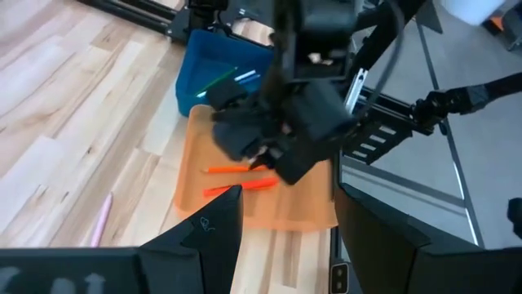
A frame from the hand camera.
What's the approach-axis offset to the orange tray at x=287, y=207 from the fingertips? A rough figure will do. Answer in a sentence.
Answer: Moving straight along its axis, the tool tip reaches the level of the orange tray after 307 millimetres.
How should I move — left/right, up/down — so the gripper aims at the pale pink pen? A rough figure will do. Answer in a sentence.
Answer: You point straight at the pale pink pen after moving 237 millimetres to the left and 153 millimetres down.
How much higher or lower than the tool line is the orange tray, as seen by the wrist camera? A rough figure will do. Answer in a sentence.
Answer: Measured in the wrist cam image, the orange tray's vertical distance from the end effector's aim line is 201 millimetres down.
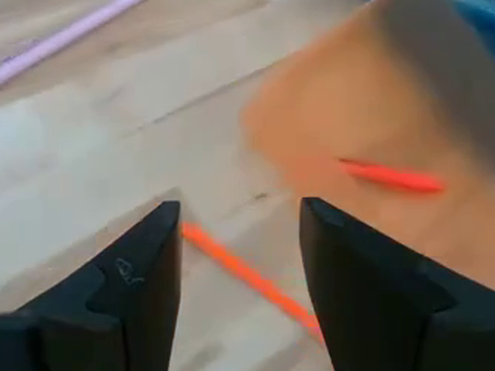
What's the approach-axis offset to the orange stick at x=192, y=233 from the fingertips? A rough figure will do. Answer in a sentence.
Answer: Moving straight along its axis, the tool tip reaches the level of the orange stick at x=192, y=233 after 158 millimetres.
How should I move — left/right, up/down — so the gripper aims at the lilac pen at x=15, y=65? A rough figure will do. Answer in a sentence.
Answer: You point straight at the lilac pen at x=15, y=65 after moving 113 millimetres to the left and 1 millimetre up.
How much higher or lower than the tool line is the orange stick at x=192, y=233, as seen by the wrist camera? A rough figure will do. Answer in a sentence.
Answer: Measured in the wrist cam image, the orange stick at x=192, y=233's vertical distance from the end effector's aim line is 100 millimetres down.
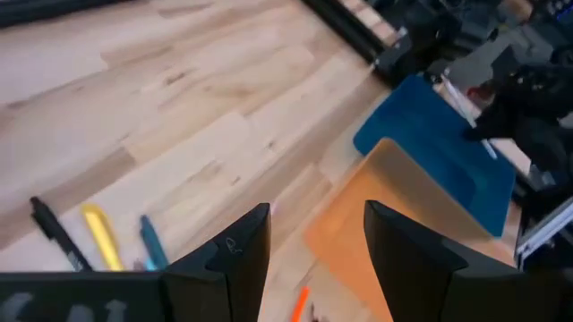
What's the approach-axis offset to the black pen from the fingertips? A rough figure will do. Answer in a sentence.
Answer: Moving straight along its axis, the tool tip reaches the level of the black pen after 133 millimetres.
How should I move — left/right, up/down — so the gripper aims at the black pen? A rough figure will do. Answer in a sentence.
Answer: You point straight at the black pen after moving 236 millimetres to the left and 78 millimetres down.
